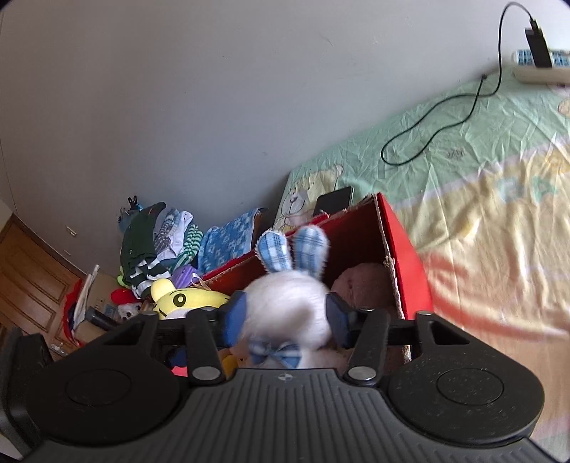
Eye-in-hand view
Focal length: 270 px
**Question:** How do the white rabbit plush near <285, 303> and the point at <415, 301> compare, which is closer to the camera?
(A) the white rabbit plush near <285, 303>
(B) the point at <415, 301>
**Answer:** B

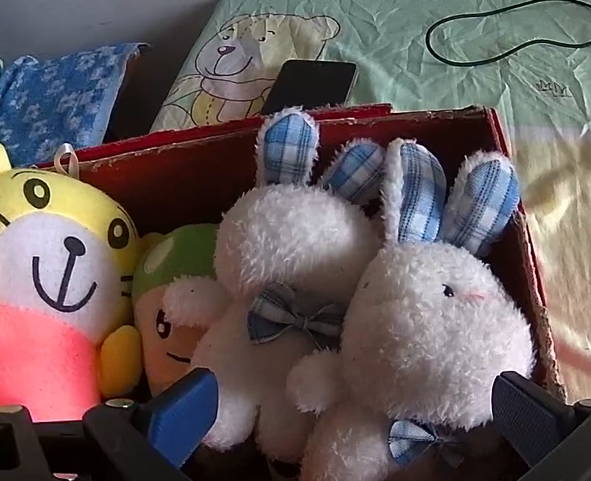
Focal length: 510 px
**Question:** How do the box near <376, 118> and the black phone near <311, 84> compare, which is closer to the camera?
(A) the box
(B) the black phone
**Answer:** A

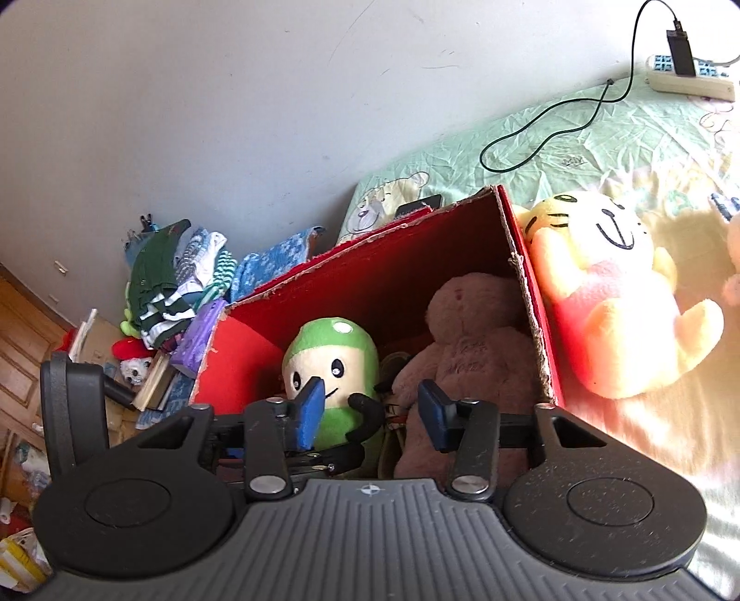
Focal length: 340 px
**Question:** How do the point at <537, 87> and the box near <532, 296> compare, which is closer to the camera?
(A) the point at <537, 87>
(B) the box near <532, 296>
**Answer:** B

